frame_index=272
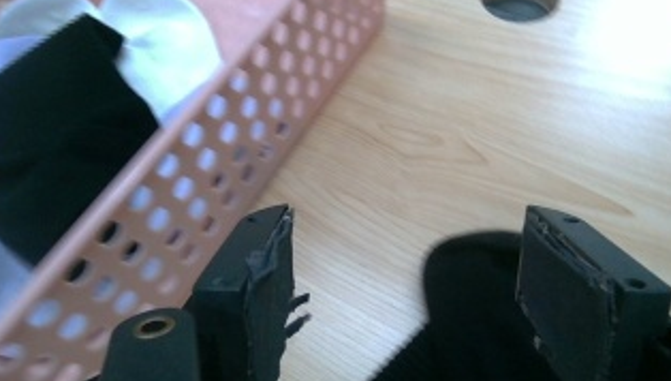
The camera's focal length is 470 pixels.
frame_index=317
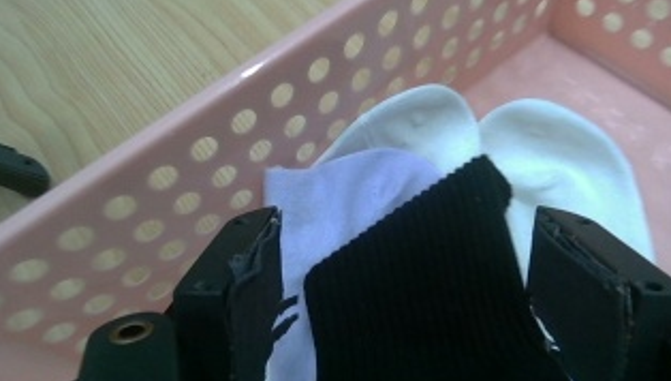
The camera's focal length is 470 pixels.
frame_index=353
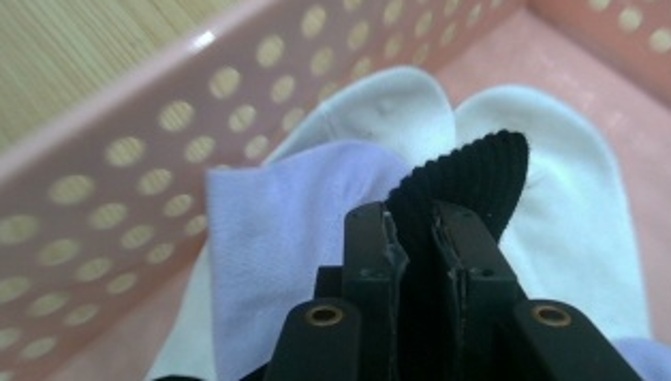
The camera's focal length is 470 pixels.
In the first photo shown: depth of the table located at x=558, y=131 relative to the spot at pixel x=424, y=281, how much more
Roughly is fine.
Approximately 34 millimeters.
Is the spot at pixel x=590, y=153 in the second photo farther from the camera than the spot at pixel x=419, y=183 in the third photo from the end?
No.
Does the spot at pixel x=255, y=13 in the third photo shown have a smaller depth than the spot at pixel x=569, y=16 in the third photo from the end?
Yes.
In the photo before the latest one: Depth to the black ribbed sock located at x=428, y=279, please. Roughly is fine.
Approximately 151 millimeters.
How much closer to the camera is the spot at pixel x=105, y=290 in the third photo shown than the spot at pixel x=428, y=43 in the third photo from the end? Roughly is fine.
138 millimeters.
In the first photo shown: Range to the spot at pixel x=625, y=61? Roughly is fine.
Approximately 260 millimeters.
